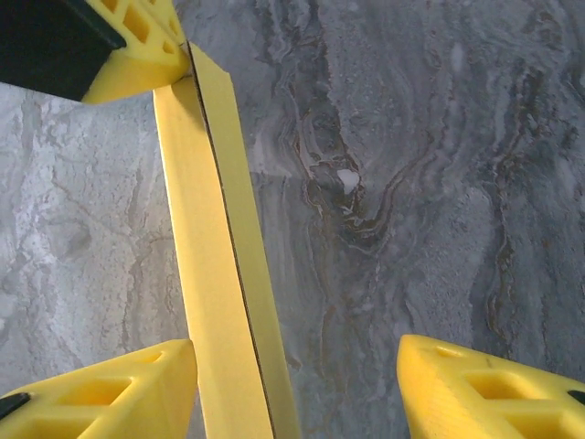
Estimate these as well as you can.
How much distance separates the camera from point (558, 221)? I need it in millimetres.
327 millimetres.
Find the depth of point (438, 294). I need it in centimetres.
29 centimetres.
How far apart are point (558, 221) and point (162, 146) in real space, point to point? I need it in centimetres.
35 centimetres.
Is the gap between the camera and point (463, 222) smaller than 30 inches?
Yes.
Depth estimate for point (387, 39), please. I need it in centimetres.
34 centimetres.
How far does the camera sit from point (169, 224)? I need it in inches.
11 inches.
